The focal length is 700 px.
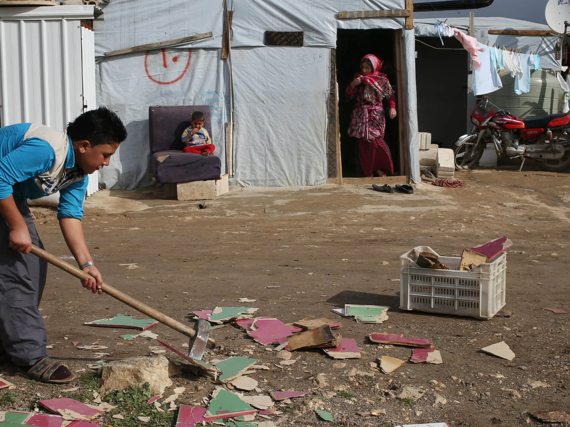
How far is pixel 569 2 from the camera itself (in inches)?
556

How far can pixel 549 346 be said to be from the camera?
13.5 ft

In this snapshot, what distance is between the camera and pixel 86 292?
5283mm

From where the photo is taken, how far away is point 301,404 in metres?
3.35

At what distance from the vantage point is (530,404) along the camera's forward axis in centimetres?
336

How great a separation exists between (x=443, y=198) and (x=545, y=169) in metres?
4.32

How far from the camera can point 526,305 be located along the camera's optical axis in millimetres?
4891

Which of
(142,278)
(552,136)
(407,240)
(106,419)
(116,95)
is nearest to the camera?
(106,419)

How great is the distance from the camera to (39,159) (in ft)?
11.0

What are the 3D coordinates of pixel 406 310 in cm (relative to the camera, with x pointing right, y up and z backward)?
(83, -67, -476)

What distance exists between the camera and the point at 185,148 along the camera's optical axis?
10.2m

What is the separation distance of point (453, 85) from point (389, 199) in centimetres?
814

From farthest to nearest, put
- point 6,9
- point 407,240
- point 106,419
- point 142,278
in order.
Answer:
point 6,9 > point 407,240 > point 142,278 > point 106,419

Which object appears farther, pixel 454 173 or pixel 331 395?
pixel 454 173

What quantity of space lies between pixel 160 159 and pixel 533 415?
720cm

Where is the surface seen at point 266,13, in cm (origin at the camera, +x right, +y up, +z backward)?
(-28, 303, -1061)

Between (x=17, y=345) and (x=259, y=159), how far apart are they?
298 inches

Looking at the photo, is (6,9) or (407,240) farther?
(6,9)

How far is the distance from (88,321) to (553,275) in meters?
3.68

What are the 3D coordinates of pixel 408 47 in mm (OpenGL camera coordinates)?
(1905, 2564, -10707)

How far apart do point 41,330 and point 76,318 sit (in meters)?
1.04

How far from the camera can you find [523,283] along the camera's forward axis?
5.45 metres

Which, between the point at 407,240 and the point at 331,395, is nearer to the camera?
the point at 331,395
